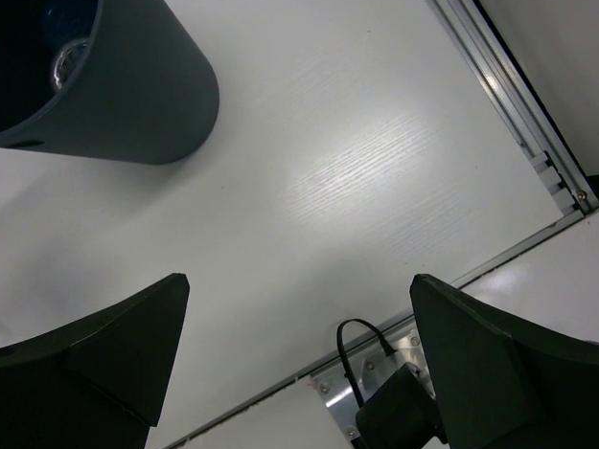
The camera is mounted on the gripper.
Operator: Compute the depth of the point at x=367, y=279 in camera coordinates. I need it in millimeters.
Robot: 439 mm
Operator: camera to the point at x=312, y=107 distance pls
I need it in millimeters.
Robot: 440 mm
Operator: What's the camera's distance to the point at x=67, y=332? I need it in millimeters.
Robot: 89 mm
